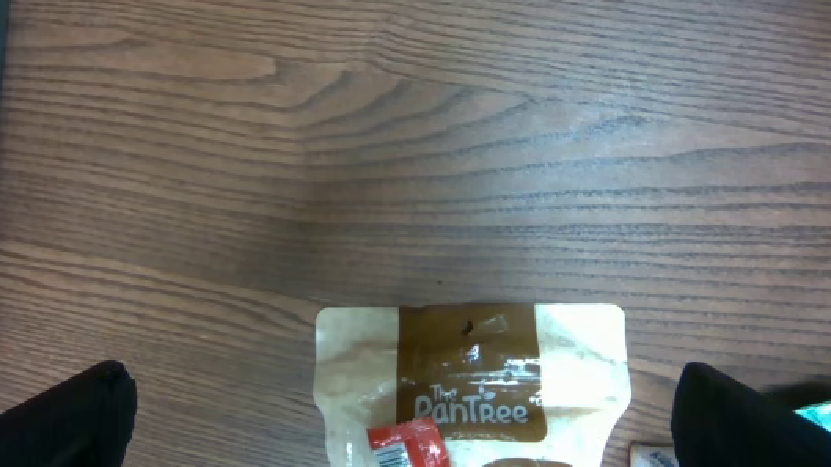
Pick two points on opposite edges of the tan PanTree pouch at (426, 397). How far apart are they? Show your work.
Actual size ≈ 15.5 cm
Endpoints: (314, 397), (629, 397)
Size in the image = 629 − 314 = 315 px
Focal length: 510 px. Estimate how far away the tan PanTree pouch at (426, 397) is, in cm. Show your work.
Depth = focal length × actual size ÷ size in the image = 510 × 15.5 ÷ 315 = 25.1 cm
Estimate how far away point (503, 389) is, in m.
0.24
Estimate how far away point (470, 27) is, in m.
0.26
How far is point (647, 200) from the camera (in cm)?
25.0
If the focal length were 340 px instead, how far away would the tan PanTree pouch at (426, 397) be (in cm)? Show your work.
Depth = focal length × actual size ÷ size in the image = 340 × 15.5 ÷ 315 = 16.7 cm
